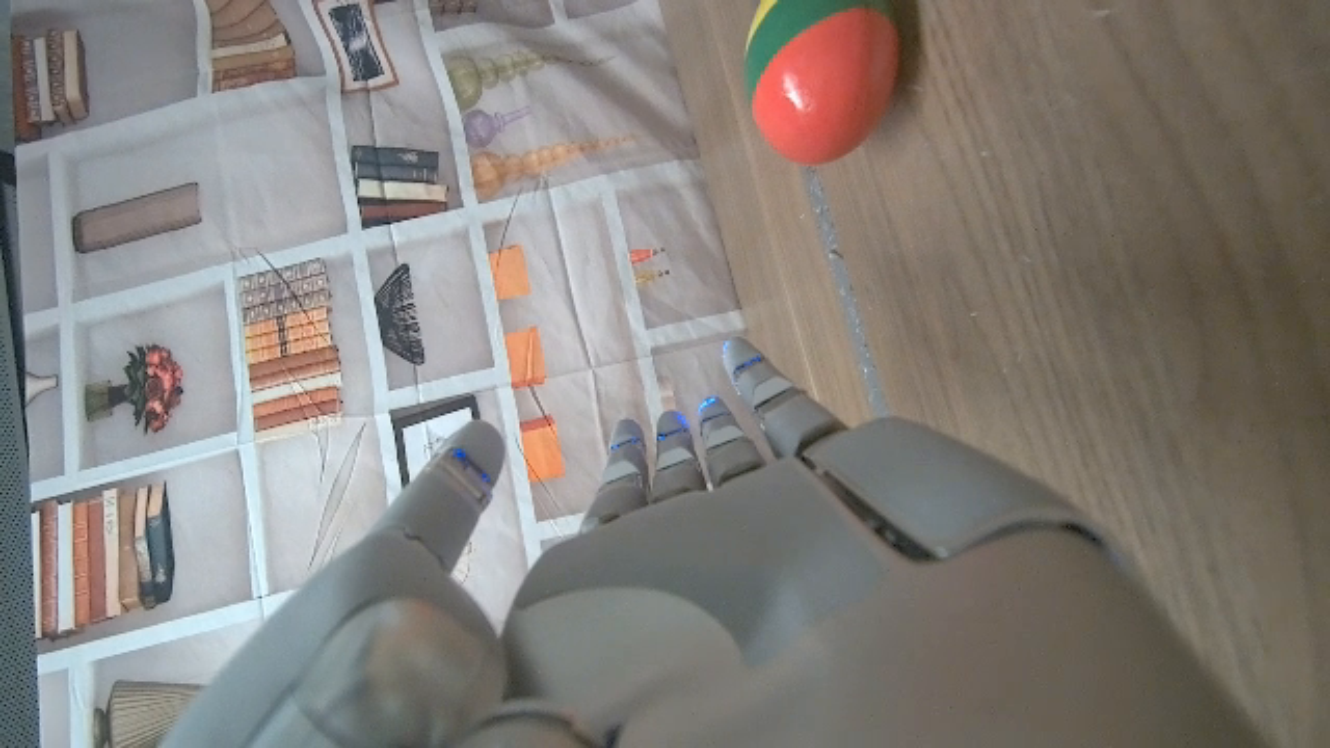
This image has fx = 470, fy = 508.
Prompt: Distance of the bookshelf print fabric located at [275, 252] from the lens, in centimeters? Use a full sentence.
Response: The camera sees the bookshelf print fabric located at [275, 252] at a depth of 54cm.

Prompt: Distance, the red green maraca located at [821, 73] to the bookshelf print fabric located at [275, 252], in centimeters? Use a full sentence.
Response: A straight line from the red green maraca located at [821, 73] to the bookshelf print fabric located at [275, 252] would be 63cm long.

